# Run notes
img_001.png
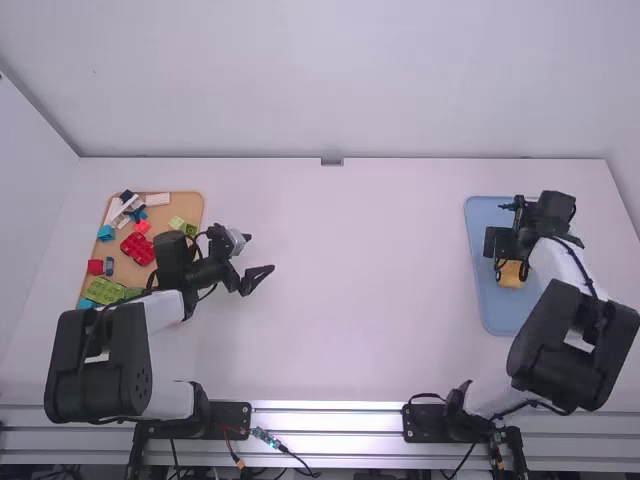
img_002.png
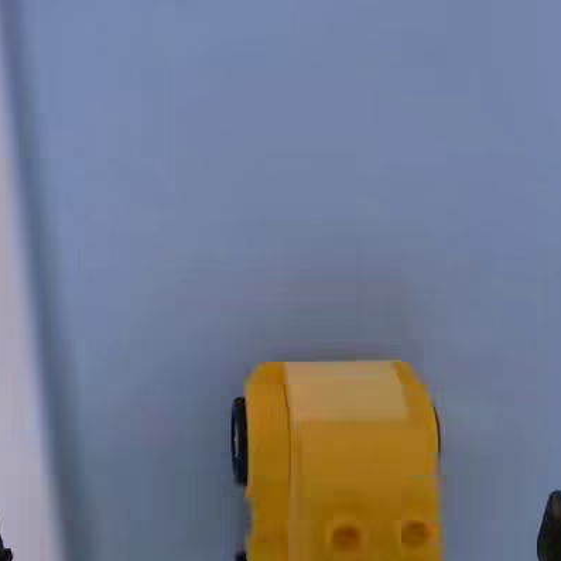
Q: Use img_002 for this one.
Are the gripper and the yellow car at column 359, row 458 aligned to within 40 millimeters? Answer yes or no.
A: yes
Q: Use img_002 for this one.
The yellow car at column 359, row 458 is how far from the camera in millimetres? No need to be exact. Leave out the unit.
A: 130
